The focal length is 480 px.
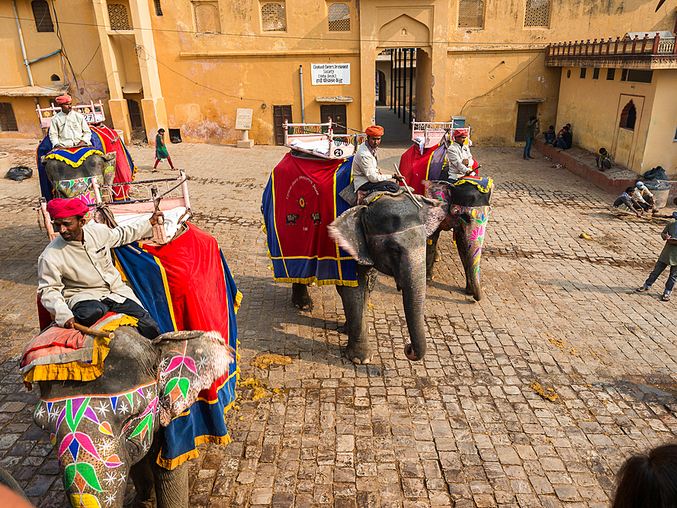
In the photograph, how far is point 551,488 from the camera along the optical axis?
4401 millimetres

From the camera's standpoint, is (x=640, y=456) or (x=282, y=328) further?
(x=282, y=328)

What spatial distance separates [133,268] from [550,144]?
66.0ft

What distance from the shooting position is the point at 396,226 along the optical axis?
532cm

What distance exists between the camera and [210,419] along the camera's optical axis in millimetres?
4006

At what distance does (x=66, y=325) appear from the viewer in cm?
314

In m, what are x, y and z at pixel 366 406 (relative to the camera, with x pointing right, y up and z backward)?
(0.32, -1.76, -5.59)

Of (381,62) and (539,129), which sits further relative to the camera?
(381,62)

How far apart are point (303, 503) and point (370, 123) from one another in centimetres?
2017

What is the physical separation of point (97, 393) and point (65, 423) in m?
0.22

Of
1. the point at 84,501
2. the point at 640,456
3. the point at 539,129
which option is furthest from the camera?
the point at 539,129

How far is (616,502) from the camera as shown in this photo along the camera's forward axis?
176 centimetres

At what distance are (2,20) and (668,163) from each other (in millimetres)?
28178

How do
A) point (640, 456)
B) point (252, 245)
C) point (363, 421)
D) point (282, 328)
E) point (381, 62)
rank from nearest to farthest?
point (640, 456) → point (363, 421) → point (282, 328) → point (252, 245) → point (381, 62)

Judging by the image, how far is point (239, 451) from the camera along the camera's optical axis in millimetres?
4959

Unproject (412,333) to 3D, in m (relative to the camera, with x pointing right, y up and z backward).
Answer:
(0.82, -0.88, -5.31)

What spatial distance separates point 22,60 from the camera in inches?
919

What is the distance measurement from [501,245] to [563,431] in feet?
19.6

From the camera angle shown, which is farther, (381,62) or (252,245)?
(381,62)

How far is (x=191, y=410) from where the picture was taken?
387 centimetres

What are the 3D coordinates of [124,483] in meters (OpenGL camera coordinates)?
(-1.26, -1.36, -2.90)

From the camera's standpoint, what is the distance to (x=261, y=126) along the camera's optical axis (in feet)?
76.7

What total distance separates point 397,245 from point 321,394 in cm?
204
